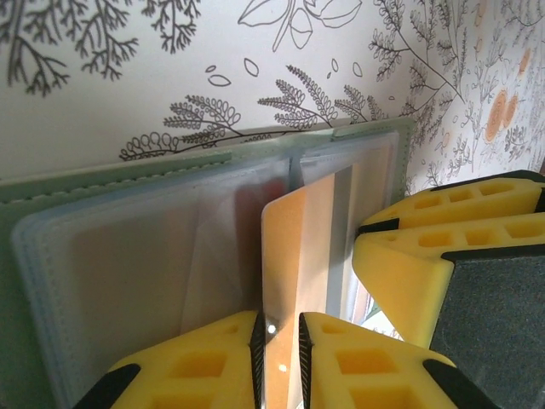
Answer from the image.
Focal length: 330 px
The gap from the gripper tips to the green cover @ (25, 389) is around 5.9 cm.
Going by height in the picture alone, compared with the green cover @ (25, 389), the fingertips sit higher.
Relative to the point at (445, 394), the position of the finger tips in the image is higher.
